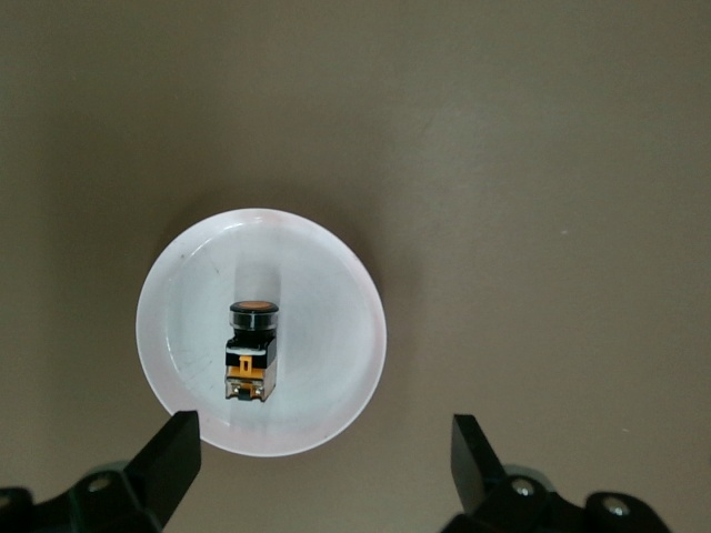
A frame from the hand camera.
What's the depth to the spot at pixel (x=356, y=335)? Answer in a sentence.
From the viewpoint of this photo, the spot at pixel (x=356, y=335) is 12.6 inches away.

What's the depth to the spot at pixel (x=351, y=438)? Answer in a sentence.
From the viewpoint of this photo, the spot at pixel (x=351, y=438) is 13.3 inches away.

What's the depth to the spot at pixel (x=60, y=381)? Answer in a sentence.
From the viewpoint of this photo, the spot at pixel (x=60, y=381) is 13.7 inches away.

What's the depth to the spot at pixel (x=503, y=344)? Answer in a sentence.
From the viewpoint of this photo, the spot at pixel (x=503, y=344) is 12.7 inches away.

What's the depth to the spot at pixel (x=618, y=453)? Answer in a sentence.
From the viewpoint of this photo, the spot at pixel (x=618, y=453) is 12.9 inches away.

